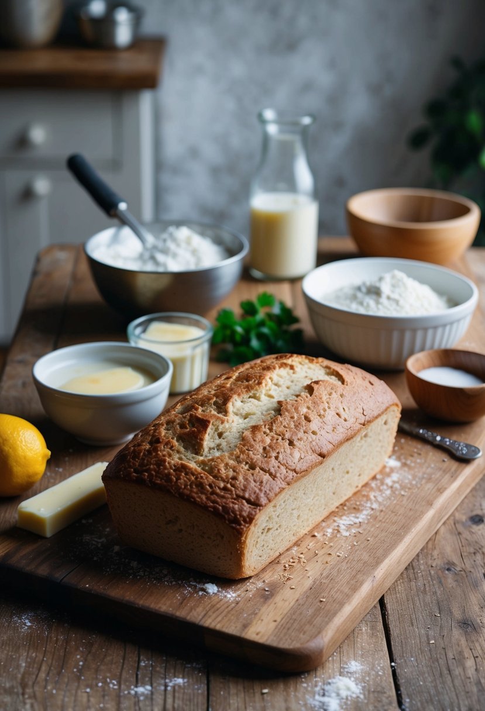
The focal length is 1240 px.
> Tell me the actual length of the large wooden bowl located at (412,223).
I'd say 0.5 ft.
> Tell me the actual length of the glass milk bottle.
I'd say 0.6 ft.
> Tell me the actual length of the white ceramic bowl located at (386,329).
I'd say 0.5 ft.
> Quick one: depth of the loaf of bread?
Approximately 3.3 ft.
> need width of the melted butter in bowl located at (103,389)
Maybe 0.4 ft.
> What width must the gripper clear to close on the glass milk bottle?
Approximately 0.3 ft.
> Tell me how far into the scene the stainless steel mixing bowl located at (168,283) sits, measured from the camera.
I'd estimate 4.2 ft.
